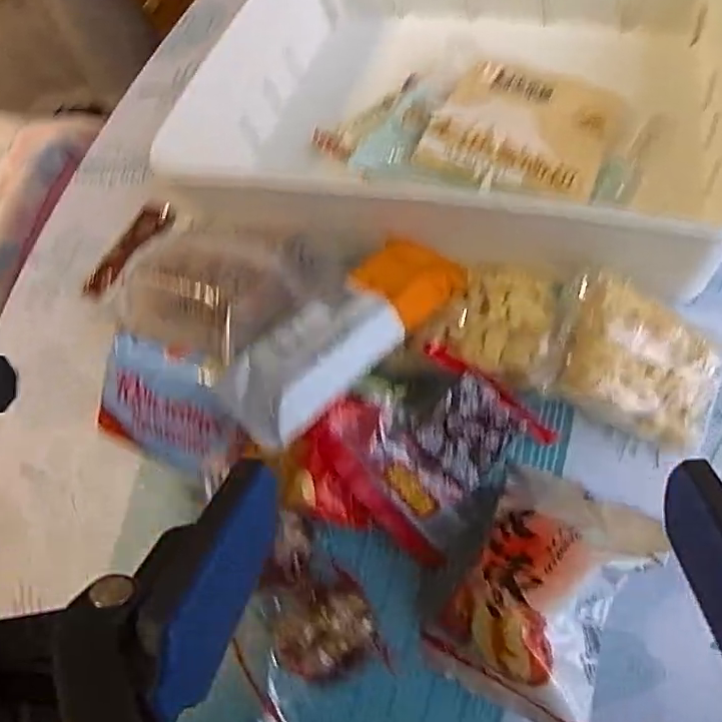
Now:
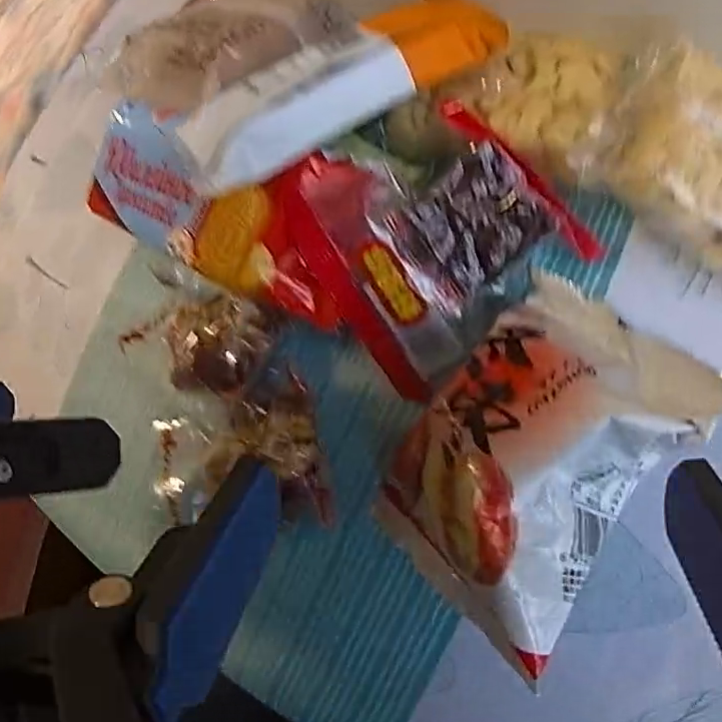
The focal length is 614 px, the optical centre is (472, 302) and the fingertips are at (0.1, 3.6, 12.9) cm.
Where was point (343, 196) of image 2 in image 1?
[364, 428]
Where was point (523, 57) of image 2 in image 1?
[477, 292]
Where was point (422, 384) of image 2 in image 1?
[440, 557]
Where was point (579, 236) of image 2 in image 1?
[539, 429]
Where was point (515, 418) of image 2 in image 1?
[536, 577]
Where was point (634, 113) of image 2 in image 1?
[573, 337]
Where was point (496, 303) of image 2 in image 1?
[488, 491]
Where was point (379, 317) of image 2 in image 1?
[403, 515]
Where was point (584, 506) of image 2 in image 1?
[584, 621]
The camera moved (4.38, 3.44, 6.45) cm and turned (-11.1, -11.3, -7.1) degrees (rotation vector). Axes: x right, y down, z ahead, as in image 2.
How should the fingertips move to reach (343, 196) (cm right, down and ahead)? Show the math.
In image 1: (364, 428)
Lens distortion: small
With the camera's turn undone = (364, 428) rotated by (11.1, 11.3, 7.1) degrees = (480, 300)
Shift in x = 480 - 343 = 137 px
Pixels from centre = 480 - 472 = 8 px
Depth = (focal length * move right - pixels from centre * move ahead) / shift = (614 * 4.38 - 8 * 6.45) / 137 = (2689.32 - 51.6) / 137 = 2637.72 / 137 = 19.3 cm
Right of the camera ~ -4.2 cm
Down from the camera ~ -3.4 cm
From the fingertips = (right, down, depth) - fingertips = (-4.2, -3.4, 19.3) - (0.1, 3.6, 12.9) = (-4.3, -7.0, 6.4) cm
Between the fingers? no
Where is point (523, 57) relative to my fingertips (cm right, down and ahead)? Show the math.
In image 1: (477, 292)
Lens distortion: too large to triangulate
Estimated depth ~ 21.1 cm
Right of the camera ~ 1.8 cm
Down from the camera ~ -8.9 cm
From the fingertips = (right, down, depth) - fingertips = (1.8, -8.9, 21.1) - (0.1, 3.6, 12.9) = (1.7, -12.5, 8.2) cm
Between the fingers? no
